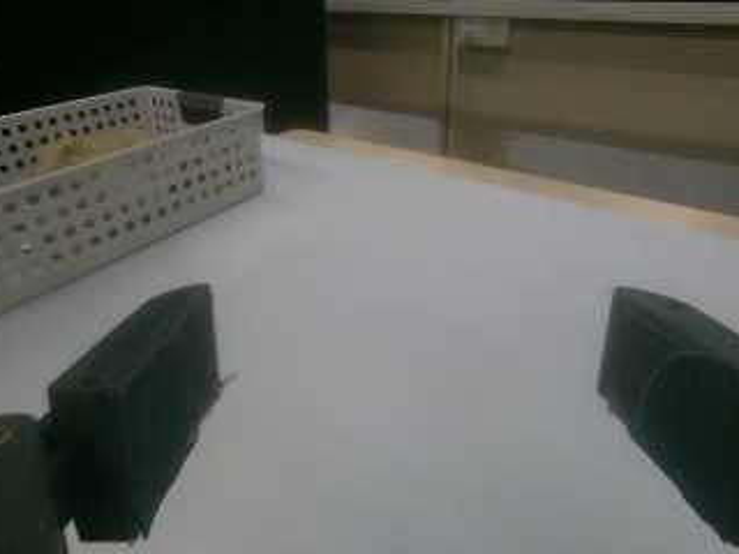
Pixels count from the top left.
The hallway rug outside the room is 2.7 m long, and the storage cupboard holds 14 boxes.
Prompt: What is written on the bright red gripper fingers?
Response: The gripper fingers are black, not red, with no visible writing.

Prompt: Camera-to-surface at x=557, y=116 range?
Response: ~1.715 m

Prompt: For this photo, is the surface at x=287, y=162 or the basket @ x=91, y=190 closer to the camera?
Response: the basket @ x=91, y=190

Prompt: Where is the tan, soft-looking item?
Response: It is inside the white basket with holes in its sides.

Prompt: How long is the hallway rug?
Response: 2.7 m

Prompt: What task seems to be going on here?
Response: An open gripper is over a table near a basket, perhaps to pick up or place something.

